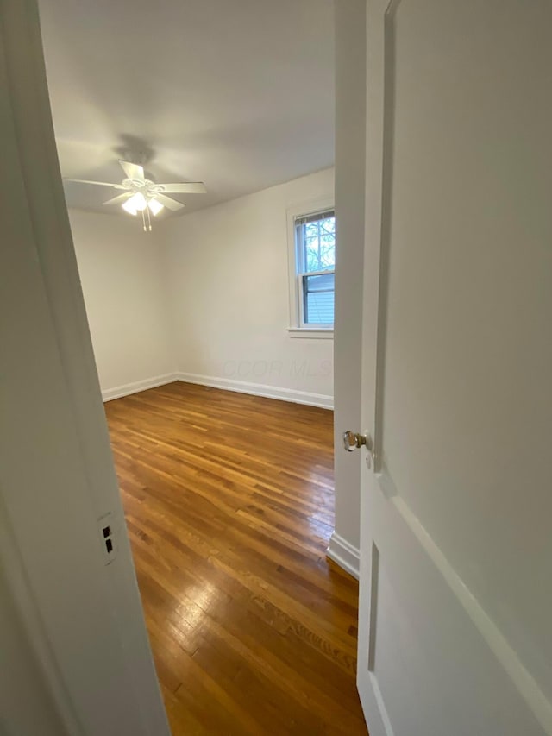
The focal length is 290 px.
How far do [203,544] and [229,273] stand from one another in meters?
3.33

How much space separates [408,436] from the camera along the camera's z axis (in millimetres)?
591

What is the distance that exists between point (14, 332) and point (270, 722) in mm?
1432

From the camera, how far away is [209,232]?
4148 mm

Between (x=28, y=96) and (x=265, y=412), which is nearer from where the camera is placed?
(x=28, y=96)

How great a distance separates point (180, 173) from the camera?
9.60 ft

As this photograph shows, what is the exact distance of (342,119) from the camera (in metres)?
1.08

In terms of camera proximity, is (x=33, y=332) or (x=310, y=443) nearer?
(x=33, y=332)

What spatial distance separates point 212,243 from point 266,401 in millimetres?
2340

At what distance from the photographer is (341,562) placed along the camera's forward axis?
5.04 ft

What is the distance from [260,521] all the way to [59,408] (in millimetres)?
1710

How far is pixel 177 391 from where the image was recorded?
4.68 metres

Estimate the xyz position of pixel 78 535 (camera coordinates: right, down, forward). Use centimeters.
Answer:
(-33, 28, 49)

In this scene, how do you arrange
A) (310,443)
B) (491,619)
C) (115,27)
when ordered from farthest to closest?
1. (310,443)
2. (115,27)
3. (491,619)

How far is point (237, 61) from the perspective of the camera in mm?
1600

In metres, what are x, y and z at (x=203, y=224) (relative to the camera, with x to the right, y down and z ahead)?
(-1.02, -2.03, 4.18)

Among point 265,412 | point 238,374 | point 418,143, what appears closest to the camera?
point 418,143

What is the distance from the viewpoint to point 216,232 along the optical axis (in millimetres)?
4066

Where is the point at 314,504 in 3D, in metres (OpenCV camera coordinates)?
(0.26, 0.93, 2.00)

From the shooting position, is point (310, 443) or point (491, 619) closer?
point (491, 619)

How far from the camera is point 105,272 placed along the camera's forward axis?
4.22 m

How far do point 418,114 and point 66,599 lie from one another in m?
0.99

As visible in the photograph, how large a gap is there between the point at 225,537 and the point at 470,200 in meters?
1.94
